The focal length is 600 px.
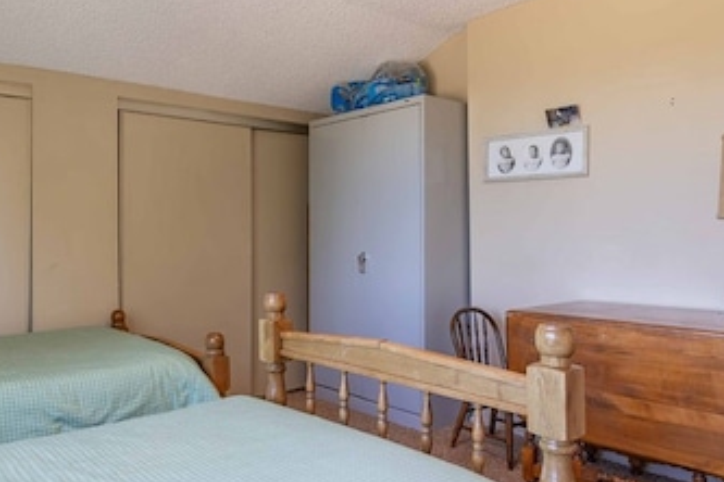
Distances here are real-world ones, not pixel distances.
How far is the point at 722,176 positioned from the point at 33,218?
115 inches

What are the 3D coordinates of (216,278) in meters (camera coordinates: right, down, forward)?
(-0.93, 0.24, 3.66)

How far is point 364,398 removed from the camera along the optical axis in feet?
12.3

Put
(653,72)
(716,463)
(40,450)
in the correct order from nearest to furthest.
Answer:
(40,450), (716,463), (653,72)

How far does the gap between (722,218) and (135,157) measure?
2712 mm

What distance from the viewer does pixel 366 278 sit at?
11.9ft

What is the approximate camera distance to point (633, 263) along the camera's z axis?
116 inches

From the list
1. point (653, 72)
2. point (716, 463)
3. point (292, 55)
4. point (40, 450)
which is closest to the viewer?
point (40, 450)

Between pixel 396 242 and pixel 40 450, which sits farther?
pixel 396 242

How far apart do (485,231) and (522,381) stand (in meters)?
2.13

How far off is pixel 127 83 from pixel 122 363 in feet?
5.71

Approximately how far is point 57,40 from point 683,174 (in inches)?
113

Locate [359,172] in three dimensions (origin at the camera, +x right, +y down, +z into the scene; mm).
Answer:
(-45, -413, 3632)

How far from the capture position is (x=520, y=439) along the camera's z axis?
3238 mm

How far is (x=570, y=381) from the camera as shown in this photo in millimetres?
1247

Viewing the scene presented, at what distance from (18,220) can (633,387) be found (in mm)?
2741

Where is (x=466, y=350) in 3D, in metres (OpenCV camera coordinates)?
(0.49, 0.56, 3.26)

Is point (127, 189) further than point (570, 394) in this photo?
Yes

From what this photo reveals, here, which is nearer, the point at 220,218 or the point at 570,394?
the point at 570,394

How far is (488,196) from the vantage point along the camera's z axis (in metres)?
3.40

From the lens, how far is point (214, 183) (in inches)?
144

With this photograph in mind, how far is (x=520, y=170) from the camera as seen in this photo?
327 centimetres

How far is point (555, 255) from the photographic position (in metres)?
3.17
